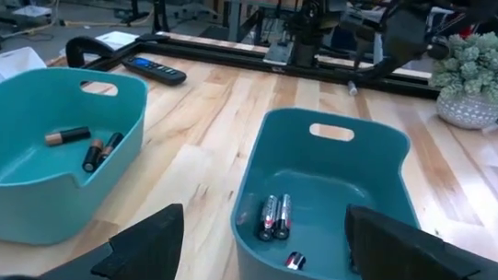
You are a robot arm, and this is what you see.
The remaining forward travel before the fingers are even with the copper-topped battery is 10 inches.
To be in line with the copper-topped battery, the fingertips should slide 9 inches left.
